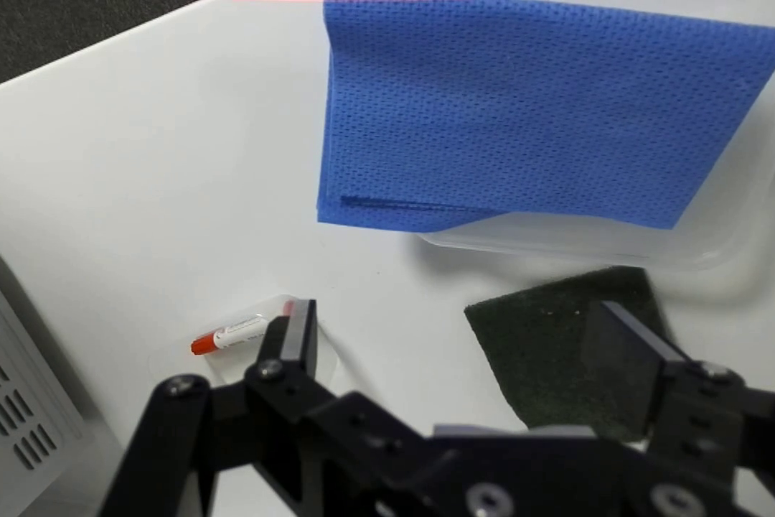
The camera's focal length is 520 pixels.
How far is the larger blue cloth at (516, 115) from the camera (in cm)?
23.8
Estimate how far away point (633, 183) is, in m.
0.266
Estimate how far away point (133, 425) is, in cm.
63.1
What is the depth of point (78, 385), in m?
0.631
